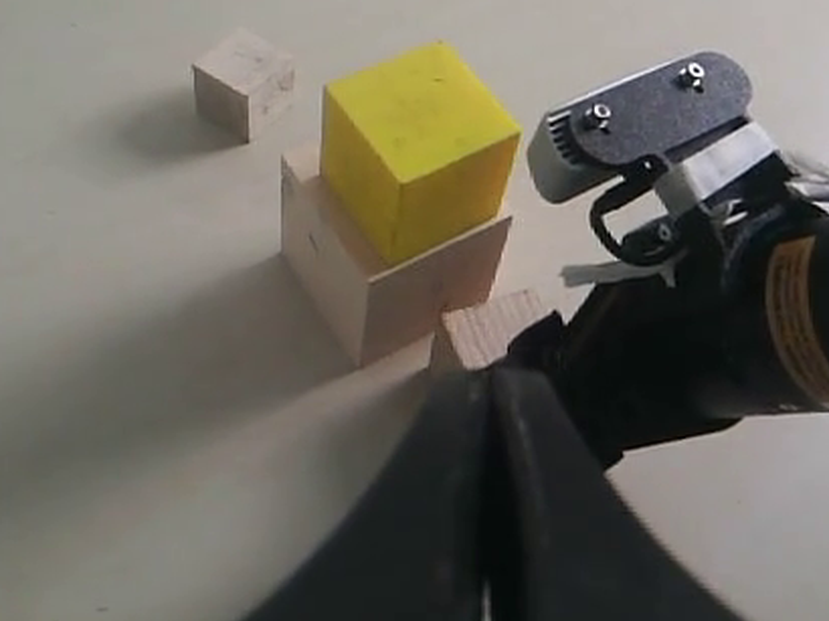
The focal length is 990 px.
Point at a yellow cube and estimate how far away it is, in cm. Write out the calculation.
Pixel: (417, 138)
Edge pixels: (376, 66), (462, 231)
Apparent span = √((462 − 376)² + (231 − 66)²) = 186 px
Actual span ≈ 8.1 cm
Depth = focal length × actual span / apparent span = 990 × 8.1 / 186 = 43.1 cm
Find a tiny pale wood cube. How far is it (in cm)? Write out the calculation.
Pixel: (245, 73)
Edge pixels: (206, 118), (276, 48)
Apparent span = √((276 − 206)² + (118 − 48)²) = 99 px
Actual span ≈ 5.7 cm
Depth = focal length × actual span / apparent span = 990 × 5.7 / 99 = 57.0 cm
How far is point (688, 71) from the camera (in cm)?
34.4
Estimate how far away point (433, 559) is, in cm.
7.6
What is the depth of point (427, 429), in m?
0.098
